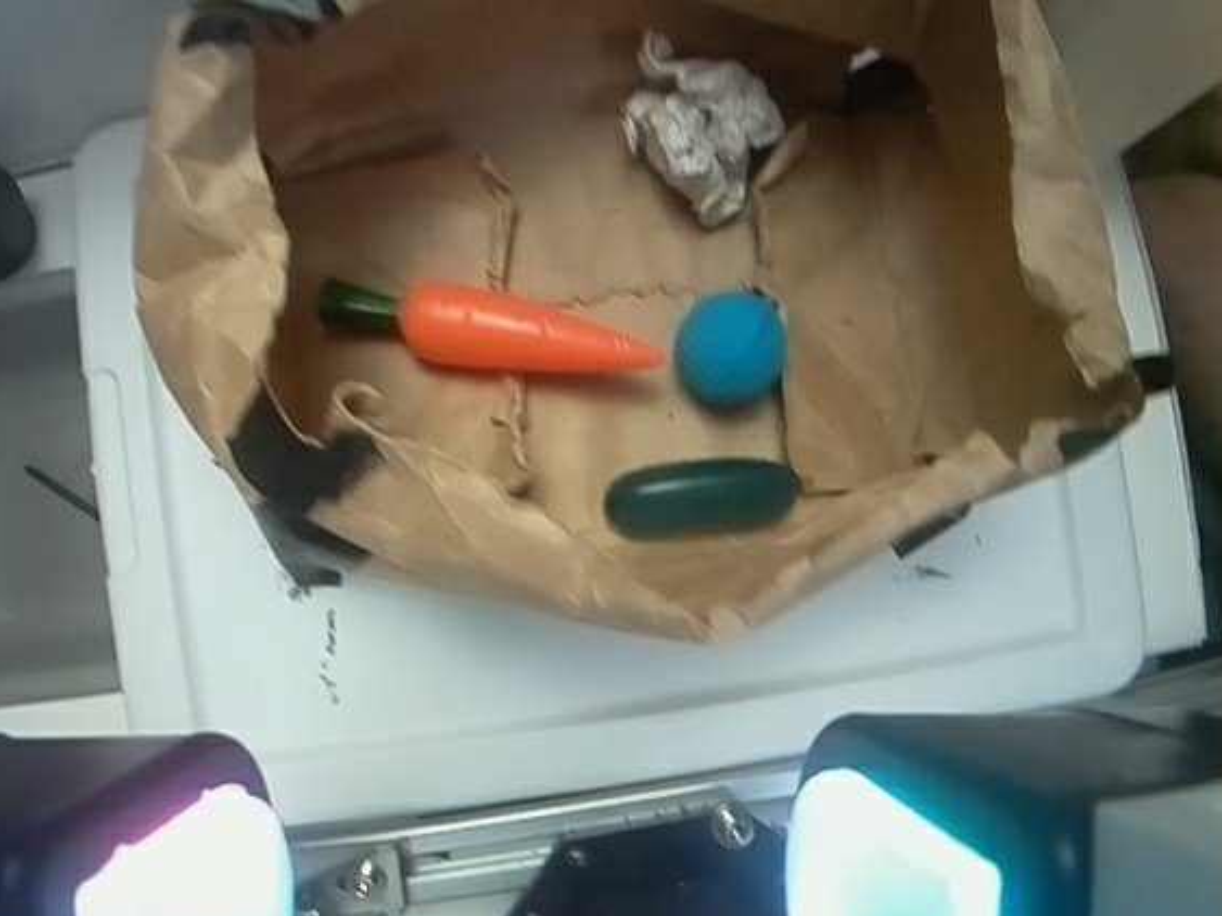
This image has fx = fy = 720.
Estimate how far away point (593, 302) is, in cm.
27.6
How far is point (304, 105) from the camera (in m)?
0.247
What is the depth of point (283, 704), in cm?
28.0
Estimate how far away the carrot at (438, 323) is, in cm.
27.1
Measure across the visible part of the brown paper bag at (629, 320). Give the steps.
Physical span ≈ 23.6 cm
Edge pixels: (144, 320), (1121, 320)
Apparent span = 1121 − 144 = 977 px
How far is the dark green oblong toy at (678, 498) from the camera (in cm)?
25.8
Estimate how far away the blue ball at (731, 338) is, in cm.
24.9
